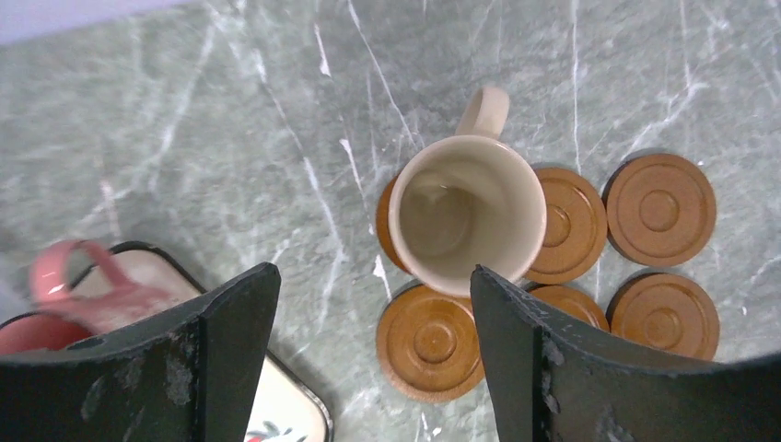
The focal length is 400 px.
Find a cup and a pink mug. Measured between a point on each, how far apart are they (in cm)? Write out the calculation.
Cup: pixel (467, 215), depth ≈ 36.8 cm
Pink mug: pixel (69, 318), depth ≈ 24.0 cm
Difference in the image plane ≈ 27.5 cm
Depth difference = 36.8 − 24.0 = 12.8 cm
Straight-line distance = √(difference in the image plane² + depth difference²) = √(27.5² + 12.8²) = 30.3 cm
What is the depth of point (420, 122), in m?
0.376
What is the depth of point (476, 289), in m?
0.140
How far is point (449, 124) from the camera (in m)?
0.377
